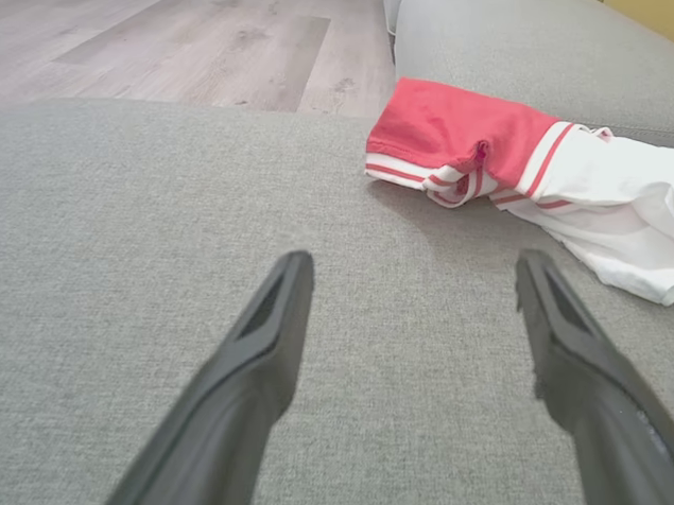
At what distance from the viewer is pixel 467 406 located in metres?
0.21

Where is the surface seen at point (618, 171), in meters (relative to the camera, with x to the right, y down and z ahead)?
(0.156, -0.045, 0.267)

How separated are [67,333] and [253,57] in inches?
65.06

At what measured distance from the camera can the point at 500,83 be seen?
0.65 metres

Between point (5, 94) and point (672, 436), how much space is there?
63.23 inches

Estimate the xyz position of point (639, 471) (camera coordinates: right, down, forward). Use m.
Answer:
(0.037, 0.027, 0.060)

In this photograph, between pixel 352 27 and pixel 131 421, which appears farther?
pixel 352 27

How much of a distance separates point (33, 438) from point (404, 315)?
152 mm

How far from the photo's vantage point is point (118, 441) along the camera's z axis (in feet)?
0.66

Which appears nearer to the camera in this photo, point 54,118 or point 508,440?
point 508,440

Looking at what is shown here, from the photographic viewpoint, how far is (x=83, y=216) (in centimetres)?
30.8

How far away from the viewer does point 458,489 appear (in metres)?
0.19

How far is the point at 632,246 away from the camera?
0.26m

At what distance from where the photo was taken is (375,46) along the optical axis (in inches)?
77.26

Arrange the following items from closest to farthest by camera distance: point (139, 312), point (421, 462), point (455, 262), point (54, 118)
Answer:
1. point (421, 462)
2. point (139, 312)
3. point (455, 262)
4. point (54, 118)

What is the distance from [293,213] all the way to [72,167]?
0.16m

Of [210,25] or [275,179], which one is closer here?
[275,179]

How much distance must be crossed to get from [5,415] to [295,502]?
4.48 inches

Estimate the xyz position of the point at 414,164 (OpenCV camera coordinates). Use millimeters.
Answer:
(46, -52, 303)

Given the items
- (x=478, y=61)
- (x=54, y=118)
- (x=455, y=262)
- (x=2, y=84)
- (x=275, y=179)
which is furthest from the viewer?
(x=2, y=84)

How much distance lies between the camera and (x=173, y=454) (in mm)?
67

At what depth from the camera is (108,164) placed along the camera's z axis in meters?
0.36

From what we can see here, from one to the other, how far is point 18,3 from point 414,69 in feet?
6.08
